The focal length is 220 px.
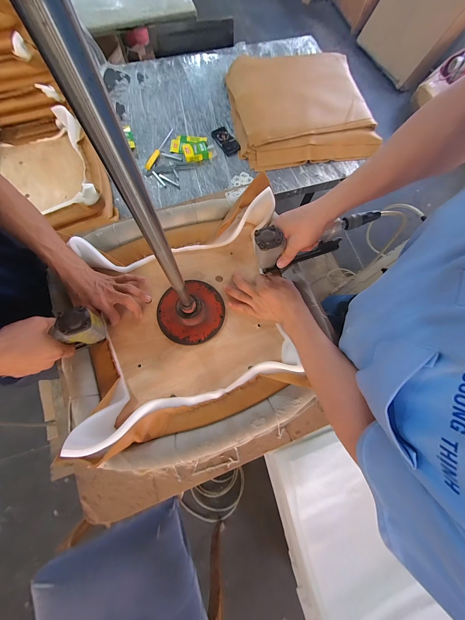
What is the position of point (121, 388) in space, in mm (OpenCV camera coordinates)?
(-221, 155, 443)

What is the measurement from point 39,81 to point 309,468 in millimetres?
1740

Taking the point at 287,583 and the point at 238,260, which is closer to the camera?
the point at 238,260

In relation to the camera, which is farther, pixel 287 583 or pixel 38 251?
pixel 287 583

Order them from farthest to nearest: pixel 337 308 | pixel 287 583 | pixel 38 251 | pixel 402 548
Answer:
pixel 287 583
pixel 337 308
pixel 38 251
pixel 402 548

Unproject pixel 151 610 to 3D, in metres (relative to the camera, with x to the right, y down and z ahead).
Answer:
(-0.232, 0.854, 0.656)

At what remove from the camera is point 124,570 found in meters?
0.682

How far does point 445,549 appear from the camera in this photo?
171 mm

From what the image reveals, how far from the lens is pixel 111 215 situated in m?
0.888

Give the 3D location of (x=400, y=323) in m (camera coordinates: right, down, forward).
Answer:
(0.178, 0.013, 0.244)

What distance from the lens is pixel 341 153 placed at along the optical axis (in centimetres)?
106.2

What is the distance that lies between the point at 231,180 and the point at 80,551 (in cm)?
144.6

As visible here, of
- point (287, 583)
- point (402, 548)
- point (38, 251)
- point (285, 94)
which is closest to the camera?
point (402, 548)

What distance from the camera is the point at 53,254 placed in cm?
42.0

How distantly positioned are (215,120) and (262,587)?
2.442 metres

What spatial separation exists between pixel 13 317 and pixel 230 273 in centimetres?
42.4

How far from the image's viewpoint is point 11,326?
0.318m

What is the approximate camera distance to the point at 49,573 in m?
0.648

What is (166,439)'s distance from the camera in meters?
0.424

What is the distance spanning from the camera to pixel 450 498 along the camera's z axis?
160mm

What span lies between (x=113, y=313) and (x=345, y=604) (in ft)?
3.765

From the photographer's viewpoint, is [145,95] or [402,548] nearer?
[402,548]

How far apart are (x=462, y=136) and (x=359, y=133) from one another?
1.042 m
